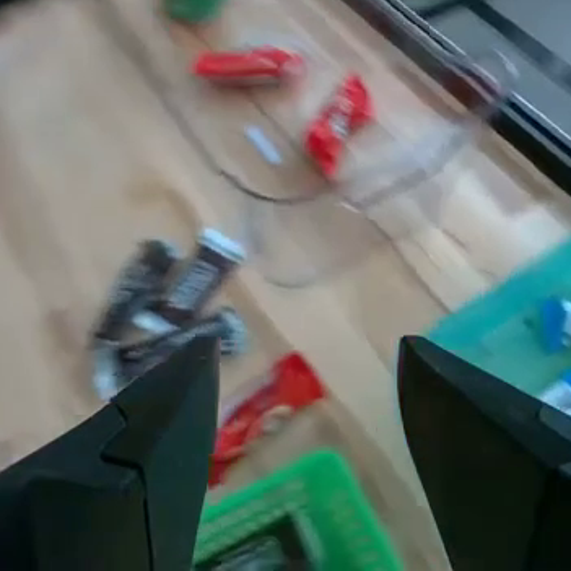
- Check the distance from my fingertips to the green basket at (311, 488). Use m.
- 0.165 m
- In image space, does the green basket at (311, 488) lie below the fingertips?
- yes
